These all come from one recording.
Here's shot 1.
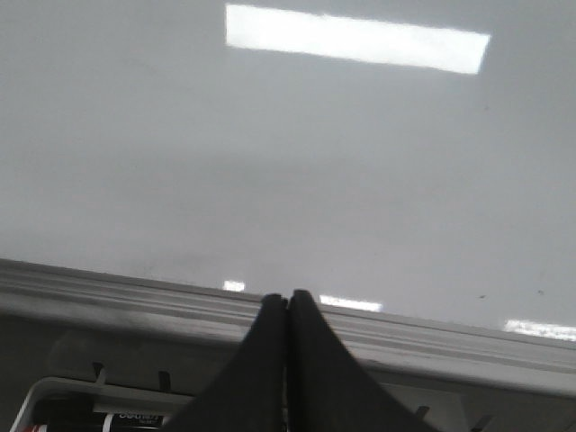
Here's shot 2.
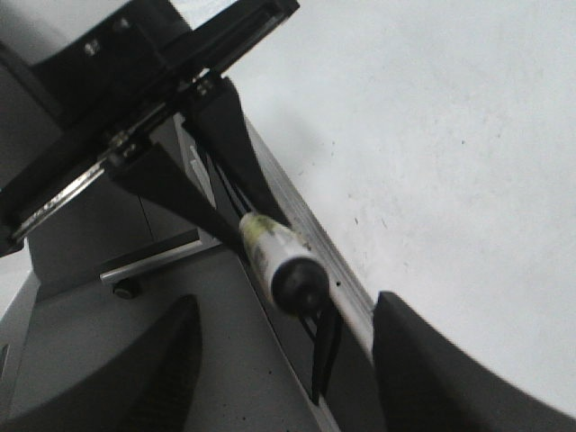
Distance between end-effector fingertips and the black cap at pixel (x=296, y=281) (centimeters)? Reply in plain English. I estimate 1.2 cm.
